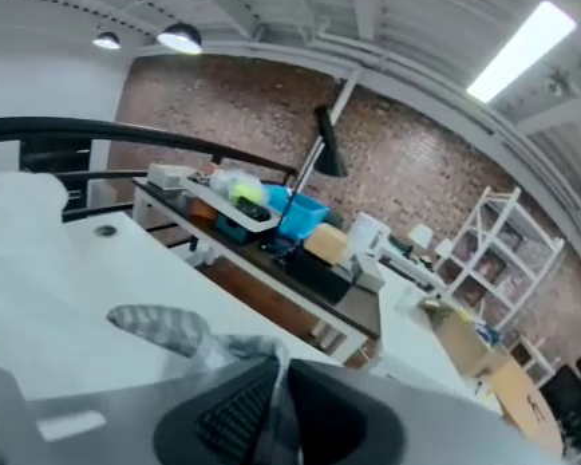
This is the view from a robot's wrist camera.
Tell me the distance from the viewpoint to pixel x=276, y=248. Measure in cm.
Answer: Approximately 72.7 centimeters
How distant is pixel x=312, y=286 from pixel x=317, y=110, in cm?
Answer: Approximately 51.8 centimeters
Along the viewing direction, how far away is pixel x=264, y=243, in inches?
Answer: Approximately 28.4 inches
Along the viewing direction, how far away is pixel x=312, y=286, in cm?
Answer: Approximately 60.8 centimeters
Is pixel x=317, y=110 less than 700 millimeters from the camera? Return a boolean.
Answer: True
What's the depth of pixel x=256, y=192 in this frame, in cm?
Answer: Approximately 77.2 centimeters
